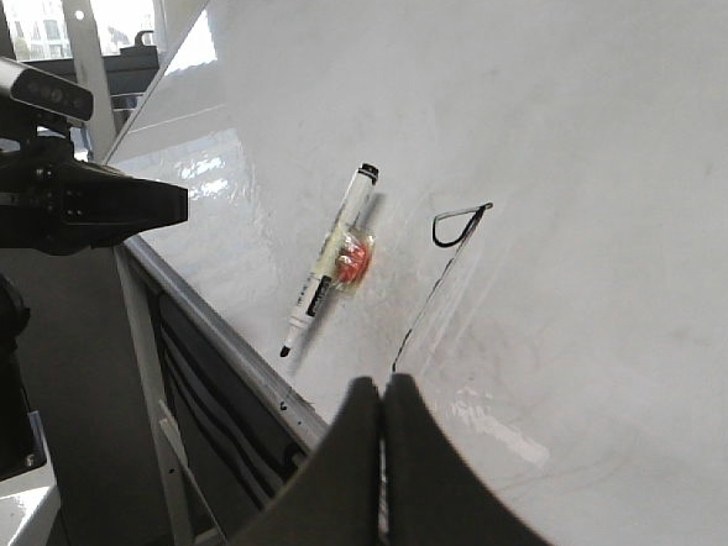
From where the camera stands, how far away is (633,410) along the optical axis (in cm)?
24.3

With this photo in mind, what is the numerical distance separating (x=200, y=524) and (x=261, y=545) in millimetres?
1383

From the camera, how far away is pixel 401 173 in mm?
413

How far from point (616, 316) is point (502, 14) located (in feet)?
0.800

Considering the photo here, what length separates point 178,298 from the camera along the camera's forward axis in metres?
0.562

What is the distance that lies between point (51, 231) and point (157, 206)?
67 millimetres

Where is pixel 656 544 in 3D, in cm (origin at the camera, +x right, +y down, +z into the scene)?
(10.5, 9.7, 21.9)

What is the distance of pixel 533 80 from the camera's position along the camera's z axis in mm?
361

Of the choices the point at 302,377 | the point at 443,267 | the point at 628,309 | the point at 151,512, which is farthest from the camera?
the point at 151,512

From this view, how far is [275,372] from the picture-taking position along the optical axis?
42.1 centimetres

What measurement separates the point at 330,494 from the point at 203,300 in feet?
1.595

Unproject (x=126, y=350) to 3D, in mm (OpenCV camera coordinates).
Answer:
(-427, 139, 1114)

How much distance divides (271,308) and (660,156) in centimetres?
28.4

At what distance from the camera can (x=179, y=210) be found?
0.366 metres

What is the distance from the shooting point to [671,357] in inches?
9.50

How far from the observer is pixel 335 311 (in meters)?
0.400

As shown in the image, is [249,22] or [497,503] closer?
[497,503]

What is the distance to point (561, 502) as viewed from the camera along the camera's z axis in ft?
0.815

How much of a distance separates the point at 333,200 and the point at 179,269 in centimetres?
21.5

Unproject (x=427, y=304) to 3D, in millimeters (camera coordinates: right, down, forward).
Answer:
(36, 18, 347)

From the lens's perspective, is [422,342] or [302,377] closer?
[422,342]

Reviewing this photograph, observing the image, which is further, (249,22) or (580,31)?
(249,22)

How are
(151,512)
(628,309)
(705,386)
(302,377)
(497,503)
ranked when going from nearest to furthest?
1. (497,503)
2. (705,386)
3. (628,309)
4. (302,377)
5. (151,512)
